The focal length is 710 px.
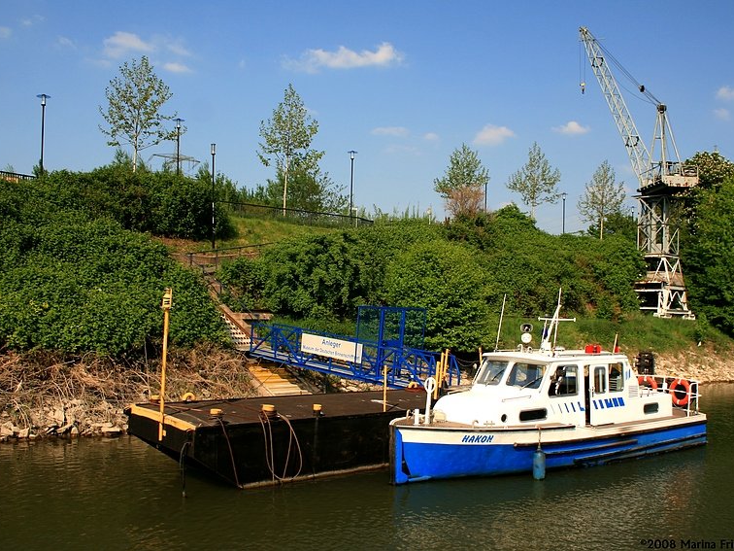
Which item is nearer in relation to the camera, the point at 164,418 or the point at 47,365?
the point at 164,418

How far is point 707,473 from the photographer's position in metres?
18.6

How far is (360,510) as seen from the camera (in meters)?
14.7

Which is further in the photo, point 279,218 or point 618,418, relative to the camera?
point 279,218

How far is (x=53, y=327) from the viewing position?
21890mm

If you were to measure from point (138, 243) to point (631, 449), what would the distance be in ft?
67.6

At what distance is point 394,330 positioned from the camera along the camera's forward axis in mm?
28553

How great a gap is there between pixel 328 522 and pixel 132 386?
416 inches

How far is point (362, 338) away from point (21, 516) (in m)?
15.4

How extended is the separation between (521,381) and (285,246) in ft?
52.9

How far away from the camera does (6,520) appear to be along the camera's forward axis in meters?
13.6

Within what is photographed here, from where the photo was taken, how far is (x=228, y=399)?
18770 mm

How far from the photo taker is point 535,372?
1810cm

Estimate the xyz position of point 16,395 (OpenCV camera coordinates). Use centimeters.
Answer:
(-994, 339, 2025)

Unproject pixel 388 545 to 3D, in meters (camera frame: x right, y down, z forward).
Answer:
(0.40, 4.93, 12.96)

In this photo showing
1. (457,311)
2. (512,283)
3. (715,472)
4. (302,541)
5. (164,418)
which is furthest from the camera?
(512,283)

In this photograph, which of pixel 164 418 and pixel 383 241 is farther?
pixel 383 241

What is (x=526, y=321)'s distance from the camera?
39947mm

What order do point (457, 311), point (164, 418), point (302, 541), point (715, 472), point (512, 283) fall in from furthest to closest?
point (512, 283) > point (457, 311) > point (715, 472) > point (164, 418) > point (302, 541)

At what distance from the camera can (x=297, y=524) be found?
1379 centimetres

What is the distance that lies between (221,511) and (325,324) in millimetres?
15653

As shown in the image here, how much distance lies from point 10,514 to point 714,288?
48268mm

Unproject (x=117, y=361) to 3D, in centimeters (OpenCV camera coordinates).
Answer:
(-795, 276, 2275)
